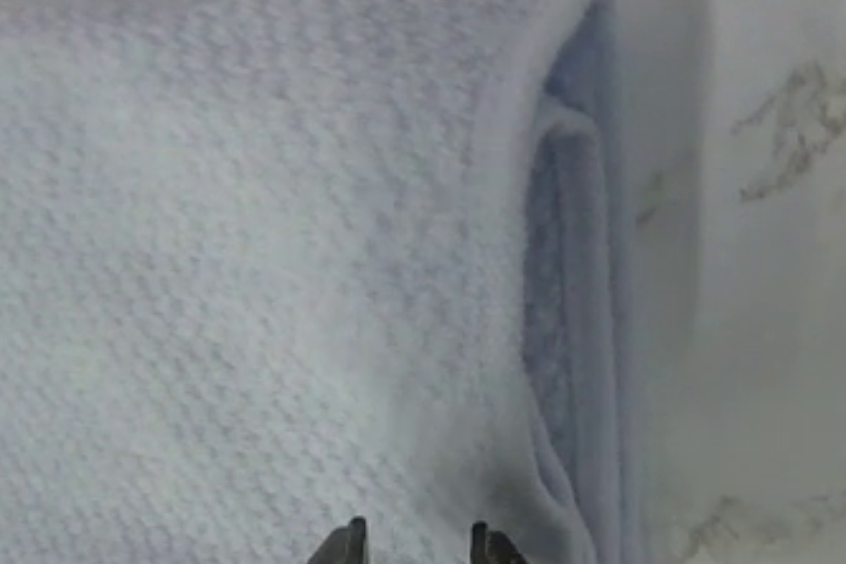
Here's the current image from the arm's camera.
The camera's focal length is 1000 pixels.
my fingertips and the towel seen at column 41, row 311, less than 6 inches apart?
yes
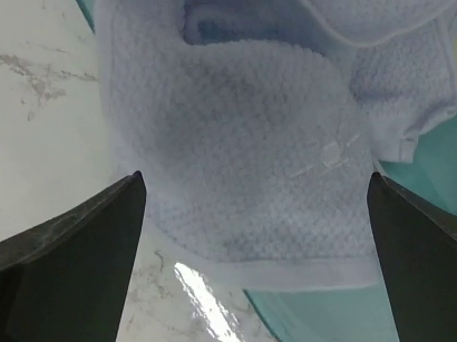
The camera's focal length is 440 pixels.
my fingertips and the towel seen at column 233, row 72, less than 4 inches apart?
yes
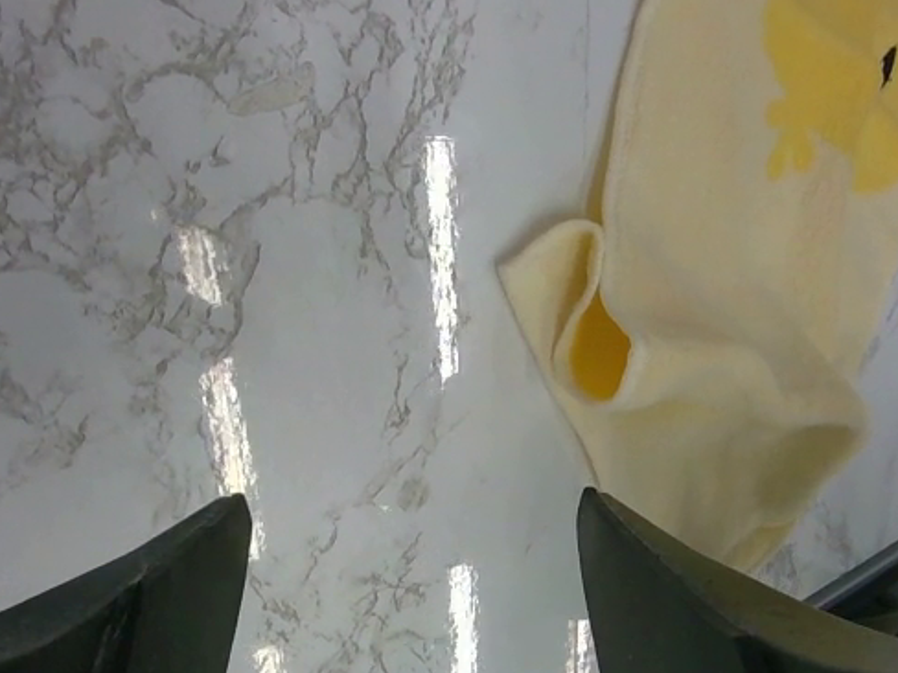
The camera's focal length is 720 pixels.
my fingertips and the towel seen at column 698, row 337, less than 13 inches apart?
yes
